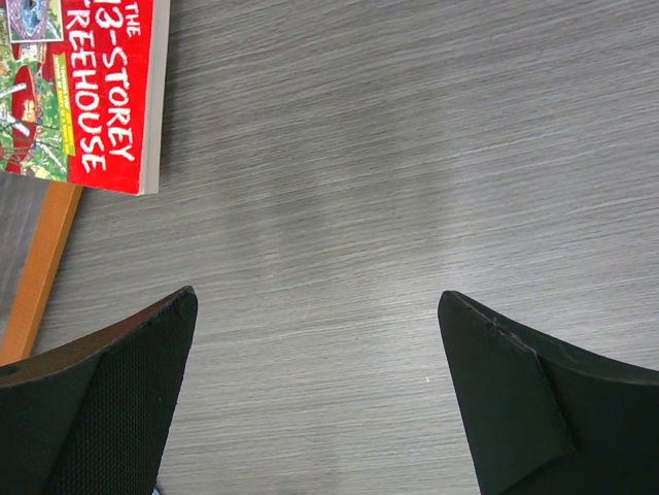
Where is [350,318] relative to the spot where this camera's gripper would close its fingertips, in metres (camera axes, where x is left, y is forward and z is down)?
(-0.018, 0.150, 0.032)

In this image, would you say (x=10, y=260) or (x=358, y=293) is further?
(x=10, y=260)

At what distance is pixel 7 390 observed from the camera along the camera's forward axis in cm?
6.1

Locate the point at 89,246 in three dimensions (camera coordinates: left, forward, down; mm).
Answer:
(191, 318, -2)

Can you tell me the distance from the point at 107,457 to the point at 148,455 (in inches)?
0.93

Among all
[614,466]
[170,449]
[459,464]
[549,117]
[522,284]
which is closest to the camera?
[614,466]

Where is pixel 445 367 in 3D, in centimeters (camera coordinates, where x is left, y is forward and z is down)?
(-8.4, 29.5, 8.6)

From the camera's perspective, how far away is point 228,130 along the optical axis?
0.286 metres

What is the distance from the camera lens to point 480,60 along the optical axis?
0.256m

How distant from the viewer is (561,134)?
25.7 centimetres

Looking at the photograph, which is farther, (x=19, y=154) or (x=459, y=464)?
(x=459, y=464)

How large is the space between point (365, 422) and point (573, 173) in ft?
0.756

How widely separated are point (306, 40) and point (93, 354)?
24.6 cm

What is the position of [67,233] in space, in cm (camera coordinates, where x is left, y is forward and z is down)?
(19.6, 29.9, -1.2)

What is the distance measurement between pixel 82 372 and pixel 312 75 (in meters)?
0.242

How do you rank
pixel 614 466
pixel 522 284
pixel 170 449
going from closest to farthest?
pixel 614 466, pixel 522 284, pixel 170 449

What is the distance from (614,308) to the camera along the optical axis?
271 millimetres

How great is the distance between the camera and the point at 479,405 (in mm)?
114

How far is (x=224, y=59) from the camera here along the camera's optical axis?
0.910 ft

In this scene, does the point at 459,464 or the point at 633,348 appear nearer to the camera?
the point at 633,348

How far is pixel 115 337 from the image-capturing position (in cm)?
9.6

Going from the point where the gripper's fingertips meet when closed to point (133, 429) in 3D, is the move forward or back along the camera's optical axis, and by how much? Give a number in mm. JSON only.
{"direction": "back", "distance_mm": 50}

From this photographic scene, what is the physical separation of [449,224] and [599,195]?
0.317ft

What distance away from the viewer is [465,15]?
0.253m

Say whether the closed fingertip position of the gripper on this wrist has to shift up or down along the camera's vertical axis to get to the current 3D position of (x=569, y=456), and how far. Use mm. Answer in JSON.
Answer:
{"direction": "down", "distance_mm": 20}

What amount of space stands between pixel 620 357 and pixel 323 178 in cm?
23.9

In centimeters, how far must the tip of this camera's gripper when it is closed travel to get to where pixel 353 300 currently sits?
14.9
